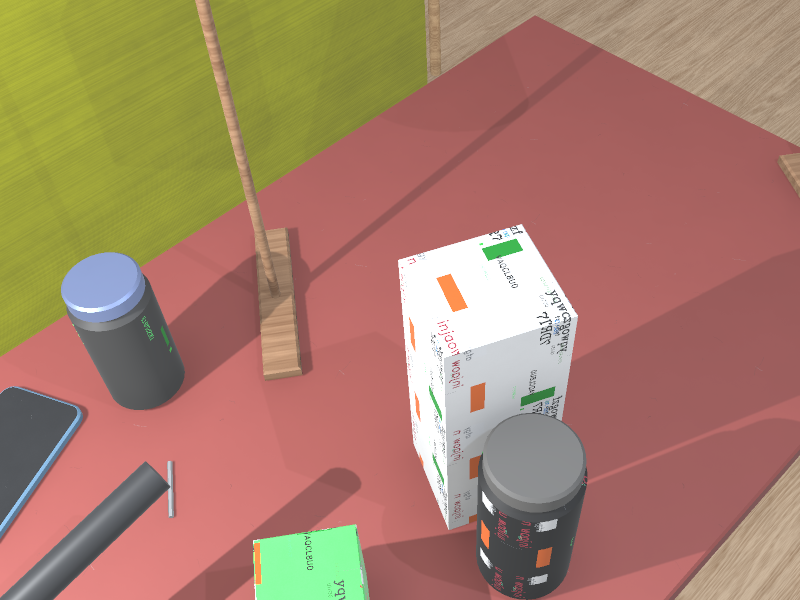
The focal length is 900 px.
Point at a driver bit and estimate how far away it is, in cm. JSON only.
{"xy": [171, 490], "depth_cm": 65.6}
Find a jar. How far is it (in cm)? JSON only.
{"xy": [529, 504], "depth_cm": 49.0}
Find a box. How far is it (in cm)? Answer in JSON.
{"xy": [480, 353], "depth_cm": 47.7}
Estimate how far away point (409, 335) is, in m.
0.55
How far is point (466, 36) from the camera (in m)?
2.37
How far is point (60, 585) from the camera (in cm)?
51.0
